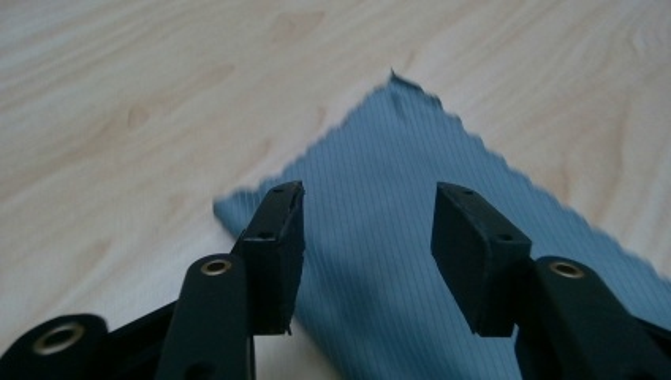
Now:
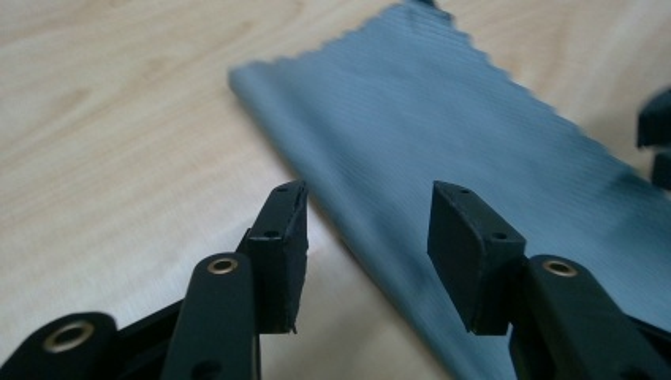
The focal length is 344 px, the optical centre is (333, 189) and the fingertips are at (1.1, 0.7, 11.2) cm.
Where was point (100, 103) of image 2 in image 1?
[121, 259]
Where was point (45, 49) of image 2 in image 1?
[66, 189]
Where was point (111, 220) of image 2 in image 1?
out of view
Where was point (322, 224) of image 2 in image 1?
out of view
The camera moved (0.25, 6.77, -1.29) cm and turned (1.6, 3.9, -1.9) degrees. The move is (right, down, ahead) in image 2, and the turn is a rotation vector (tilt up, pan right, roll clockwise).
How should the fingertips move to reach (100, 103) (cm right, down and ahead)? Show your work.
Match in image 1: (121, 259)
Lens distortion: small
Without the rotation = (121, 259) rotated by (-1.6, -3.9, 1.9) degrees = (83, 265)
Disparity in y = 265 − 103 = 162 px
Pixels from centre = 265 − 189 = 76 px
Depth = (focal length × move down − pixels from centre × move ahead) / disparity = (344 × 6.77 − 76 × (-1.29)) / 162 = (2328.88 − (-98.04)) / 162 = 2426.92 / 162 = 15.0 cm
Right of the camera = (x − centre x) × depth / focal length = (100 − 333) × 15.0 / 344 = -10.2 cm
Down from the camera = (y − centre y) × depth / focal length = (103 − 189) × 15.0 / 344 = -3.8 cm
Offset = (right, down, depth) − fingertips = (-10.2, -3.8, 15.0) − (1.1, 0.7, 11.2) = (-11.3, -4.5, 3.8) cm
Between the fingers? no
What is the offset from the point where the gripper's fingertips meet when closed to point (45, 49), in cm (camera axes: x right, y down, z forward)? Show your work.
Match in image 1: (66, 189)
Lens distortion: small
Without the rotation = (66, 189) rotated by (-1.6, -3.9, 1.9) degrees = (26, 189)
Disparity in y = 189 − 49 = 140 px
Pixels from centre = 189 − 189 = 0 px
Depth = (focal length × move down − pixels from centre × move ahead) / disparity = (344 × 6.77 − 0 × (-1.29)) / 140 = (2328.88 − 0) / 140 = 2328.88 / 140 = 16.6 cm
Right of the camera ≈ -14.1 cm
Down from the camera ≈ -6.8 cm
Offset = (right, down, depth) − fingertips = (-14.1, -6.8, 16.6) − (1.1, 0.7, 11.2) = (-15.2, -7.5, 5.4) cm
Between the fingers? no
